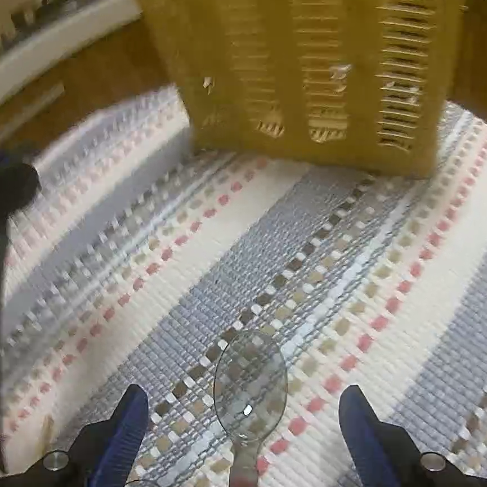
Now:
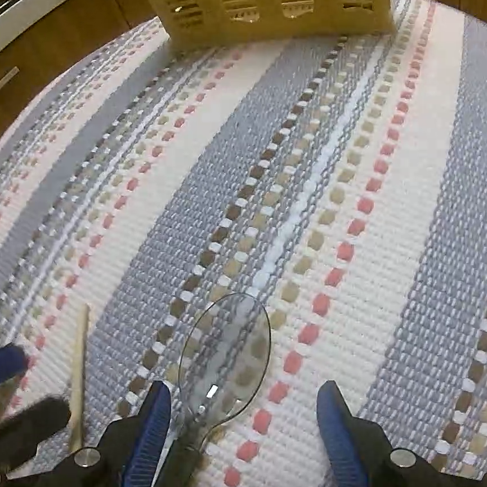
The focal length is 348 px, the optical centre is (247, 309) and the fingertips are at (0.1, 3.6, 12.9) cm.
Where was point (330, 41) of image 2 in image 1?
[357, 176]
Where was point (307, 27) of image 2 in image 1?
[333, 156]
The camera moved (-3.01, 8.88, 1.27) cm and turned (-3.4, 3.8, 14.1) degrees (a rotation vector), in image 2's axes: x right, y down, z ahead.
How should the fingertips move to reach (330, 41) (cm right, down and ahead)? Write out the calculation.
Same point in image 1: (357, 176)
Lens distortion: too large to triangulate
Depth by eye ≈ 19.6 cm
Right of the camera ≈ 6.2 cm
Down from the camera ≈ -19.9 cm
From the fingertips = (right, down, depth) − fingertips = (6.2, -19.9, 19.6) − (0.1, 3.6, 12.9) = (6.1, -23.5, 6.7) cm
Is that point where the fingertips would close? no
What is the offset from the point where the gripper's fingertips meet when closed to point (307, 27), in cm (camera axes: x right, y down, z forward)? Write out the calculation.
Same point in image 1: (333, 156)
Lens distortion: too large to triangulate
Depth by eye ≈ 19.6 cm
Right of the camera ≈ 4.5 cm
Down from the camera ≈ -21.3 cm
From the fingertips = (right, down, depth) − fingertips = (4.5, -21.3, 19.6) − (0.1, 3.6, 12.9) = (4.4, -24.9, 6.7) cm
Is that point where the fingertips would close? no
